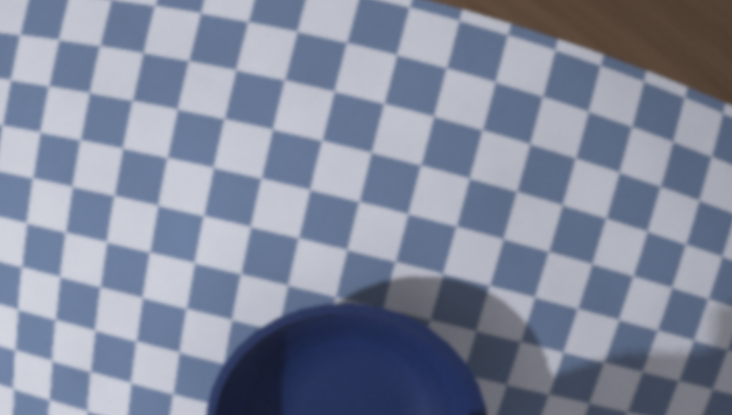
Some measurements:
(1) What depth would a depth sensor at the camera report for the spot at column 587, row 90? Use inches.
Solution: 8.6 inches
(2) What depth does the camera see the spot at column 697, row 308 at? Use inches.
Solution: 8.9 inches
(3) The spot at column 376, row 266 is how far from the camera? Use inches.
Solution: 8.9 inches
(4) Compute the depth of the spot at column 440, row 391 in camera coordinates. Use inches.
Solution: 8.6 inches
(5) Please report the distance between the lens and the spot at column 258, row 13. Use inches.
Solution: 8.5 inches
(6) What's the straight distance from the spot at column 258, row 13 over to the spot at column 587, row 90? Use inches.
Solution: 4.5 inches
